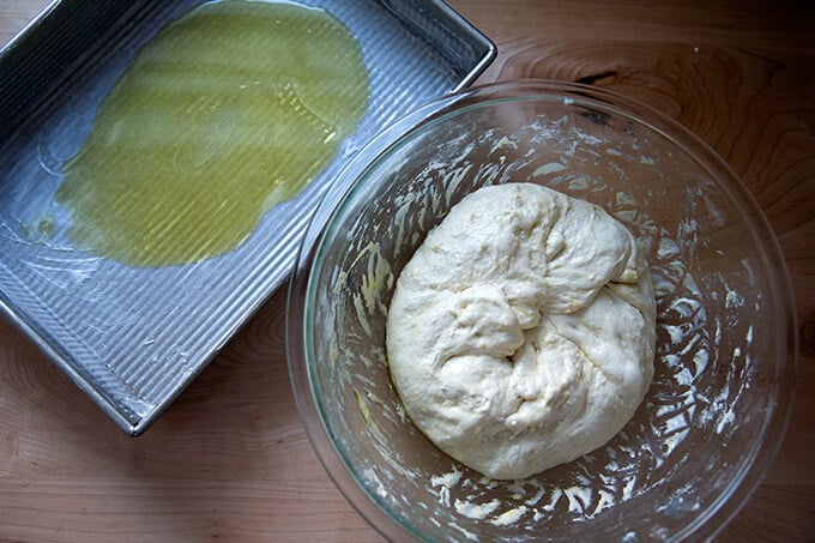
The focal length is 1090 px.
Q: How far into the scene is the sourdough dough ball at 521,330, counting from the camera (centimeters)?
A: 56.6 cm
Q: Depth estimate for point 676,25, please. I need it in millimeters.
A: 636 mm
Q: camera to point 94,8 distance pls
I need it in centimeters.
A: 62.7 cm
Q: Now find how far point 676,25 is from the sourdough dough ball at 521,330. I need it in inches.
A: 8.3 in
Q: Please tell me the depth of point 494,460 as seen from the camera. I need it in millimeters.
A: 562 mm
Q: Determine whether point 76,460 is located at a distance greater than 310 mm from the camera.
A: yes
